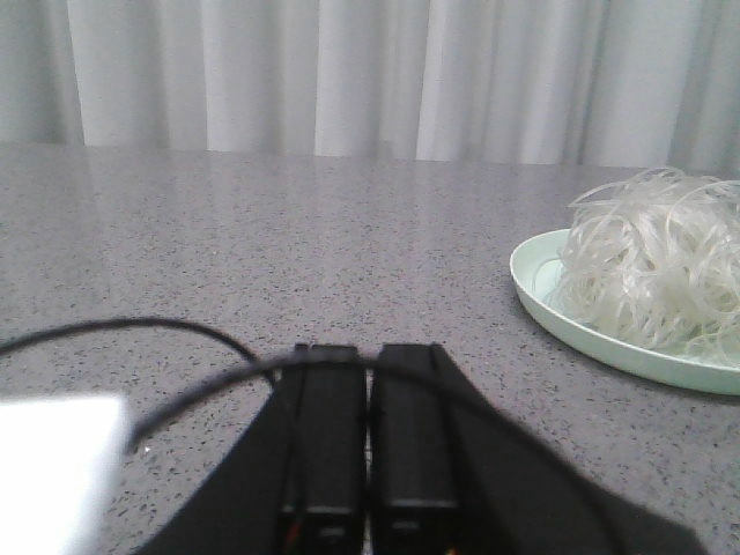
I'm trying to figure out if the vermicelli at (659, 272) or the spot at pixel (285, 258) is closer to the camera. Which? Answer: vermicelli at (659, 272)
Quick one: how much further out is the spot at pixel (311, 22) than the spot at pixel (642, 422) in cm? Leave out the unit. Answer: 41.9
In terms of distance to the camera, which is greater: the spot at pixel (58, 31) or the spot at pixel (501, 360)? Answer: spot at pixel (58, 31)
